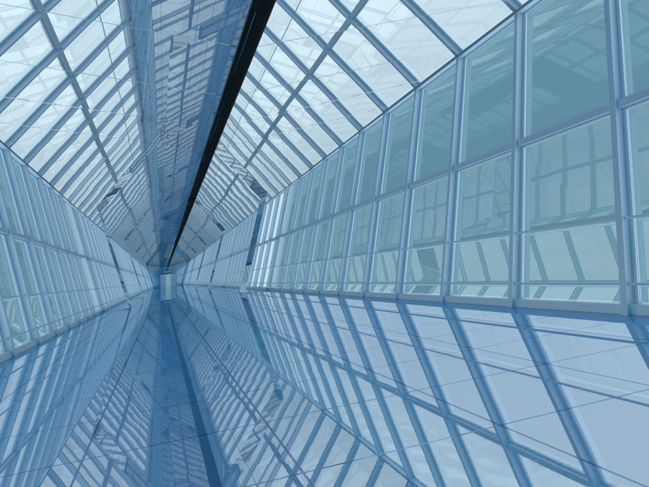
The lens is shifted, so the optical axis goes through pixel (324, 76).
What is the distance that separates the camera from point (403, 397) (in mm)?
3379

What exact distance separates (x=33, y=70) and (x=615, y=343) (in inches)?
317

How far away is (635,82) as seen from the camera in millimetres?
51049

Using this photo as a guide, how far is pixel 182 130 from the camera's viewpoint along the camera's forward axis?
10.8 metres

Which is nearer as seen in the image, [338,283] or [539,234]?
[338,283]

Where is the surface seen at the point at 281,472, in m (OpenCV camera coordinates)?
(-0.19, 1.77, 2.40)

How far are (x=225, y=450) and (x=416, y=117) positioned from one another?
10.0 m

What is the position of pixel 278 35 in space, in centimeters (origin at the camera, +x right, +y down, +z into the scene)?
(-58, -51, 673)

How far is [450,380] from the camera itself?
3.67m

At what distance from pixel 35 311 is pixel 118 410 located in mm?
19599

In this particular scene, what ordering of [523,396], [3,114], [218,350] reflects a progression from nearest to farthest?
1. [523,396]
2. [218,350]
3. [3,114]

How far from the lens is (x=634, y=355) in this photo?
12.3ft

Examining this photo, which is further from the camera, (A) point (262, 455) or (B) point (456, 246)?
(B) point (456, 246)

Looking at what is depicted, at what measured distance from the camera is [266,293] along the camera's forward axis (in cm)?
2086

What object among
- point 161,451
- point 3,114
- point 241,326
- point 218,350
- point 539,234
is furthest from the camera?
point 539,234

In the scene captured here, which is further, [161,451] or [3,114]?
[3,114]

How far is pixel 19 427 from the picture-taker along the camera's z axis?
387 centimetres

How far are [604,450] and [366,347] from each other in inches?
139

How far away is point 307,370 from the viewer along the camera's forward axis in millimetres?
4625

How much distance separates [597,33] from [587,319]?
5300 cm

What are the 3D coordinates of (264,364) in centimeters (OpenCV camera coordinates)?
(-58, 279, 520)

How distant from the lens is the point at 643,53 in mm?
52154

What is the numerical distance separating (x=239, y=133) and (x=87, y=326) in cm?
763
